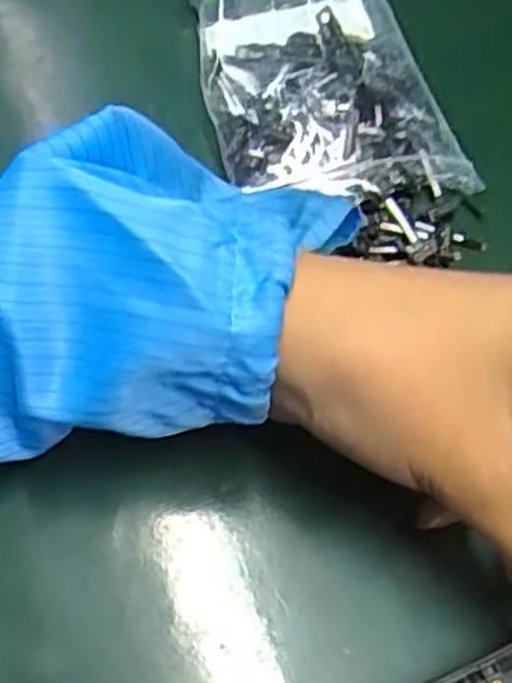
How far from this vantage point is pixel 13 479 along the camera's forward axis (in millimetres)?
261

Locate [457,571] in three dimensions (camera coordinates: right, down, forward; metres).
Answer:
(0.064, 0.074, 0.258)

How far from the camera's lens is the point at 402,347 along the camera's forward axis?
208 millimetres

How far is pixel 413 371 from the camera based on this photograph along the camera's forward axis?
20.7cm

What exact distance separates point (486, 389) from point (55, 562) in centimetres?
13.8

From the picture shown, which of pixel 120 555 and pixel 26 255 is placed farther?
pixel 120 555

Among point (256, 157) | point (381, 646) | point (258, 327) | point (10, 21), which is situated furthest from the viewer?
point (10, 21)

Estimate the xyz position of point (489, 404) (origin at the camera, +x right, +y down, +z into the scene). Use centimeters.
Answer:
(5.8, 1.7, 21.0)

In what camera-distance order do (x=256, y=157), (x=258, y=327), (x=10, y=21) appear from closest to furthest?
(x=258, y=327) → (x=256, y=157) → (x=10, y=21)

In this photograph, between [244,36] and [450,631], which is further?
[244,36]

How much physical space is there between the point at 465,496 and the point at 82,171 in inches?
5.12

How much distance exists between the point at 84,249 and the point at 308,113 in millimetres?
135

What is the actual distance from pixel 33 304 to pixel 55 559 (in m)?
0.09

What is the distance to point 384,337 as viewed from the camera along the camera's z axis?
209 millimetres

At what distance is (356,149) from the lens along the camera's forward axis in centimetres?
31.1

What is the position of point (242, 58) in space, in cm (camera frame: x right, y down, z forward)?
(-0.7, -11.4, 34.8)

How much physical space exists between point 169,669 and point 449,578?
0.307 ft

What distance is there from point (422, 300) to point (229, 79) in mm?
164

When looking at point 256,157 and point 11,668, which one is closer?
point 11,668

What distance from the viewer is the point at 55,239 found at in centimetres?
21.0

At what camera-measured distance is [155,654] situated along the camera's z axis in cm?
23.5

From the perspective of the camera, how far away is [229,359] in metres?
0.21

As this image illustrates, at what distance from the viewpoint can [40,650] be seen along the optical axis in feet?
0.76
